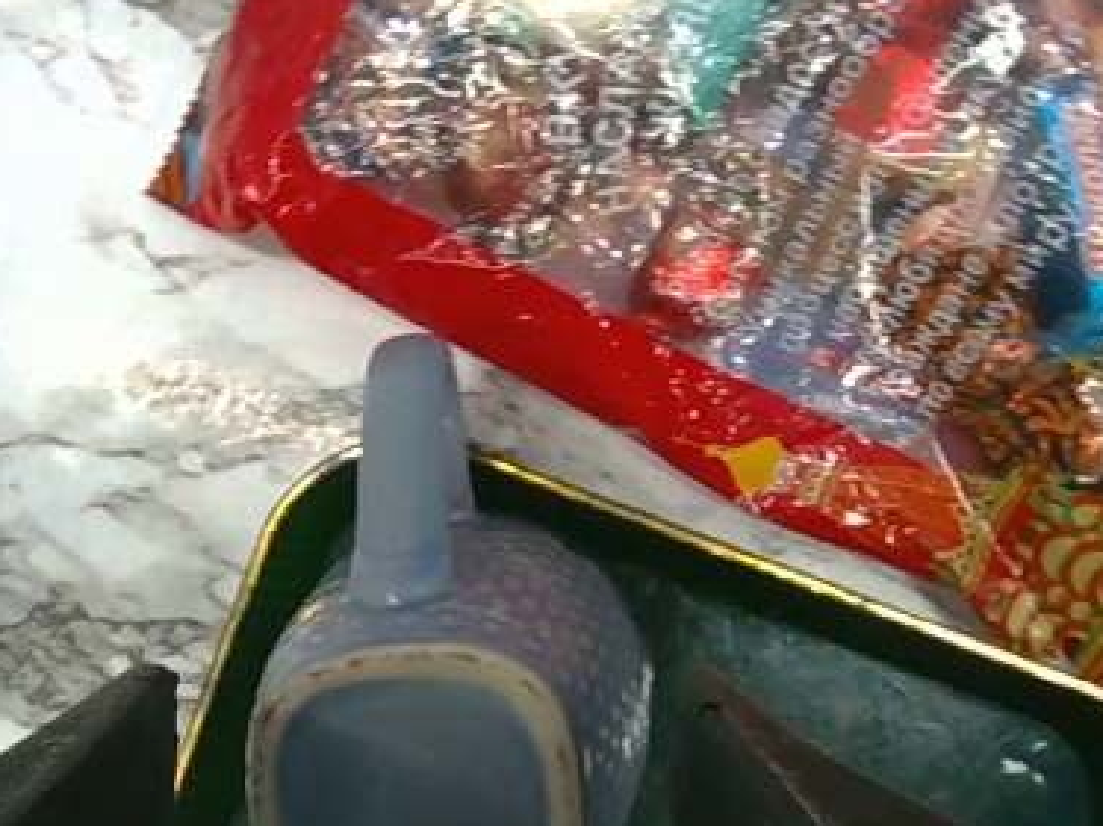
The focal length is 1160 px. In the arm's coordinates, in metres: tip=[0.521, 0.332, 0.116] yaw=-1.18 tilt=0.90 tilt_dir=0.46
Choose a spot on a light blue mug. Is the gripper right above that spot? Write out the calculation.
Light blue mug: at (446, 736)
Going straight down, the gripper lands at: (417, 690)
Gap right in the image ≈ 0.004 m
Gap up in the image ≈ -0.006 m
Image right, in the arm's axes = (cos(yaw), sin(yaw)) = (cos(-1.18), sin(-1.18)) = (0.381, -0.925)
Image up, in the arm's axes = (-sin(yaw), cos(yaw)) = (0.925, 0.381)
Move = gap right × image right + gap up × image up = 0.004 × (0.381, -0.925) + (-0.006) × (0.925, 0.381) = (-0.004, -0.006) m
Goal = tip + move = (0.521, 0.332) + (-0.004, -0.006) = (0.517, 0.326) m
Distance to move = √((-0.004)² + (-0.006)²) = 0.007 m
Lined up (within 0.02 m)? 0.007 < 0.02, so yes
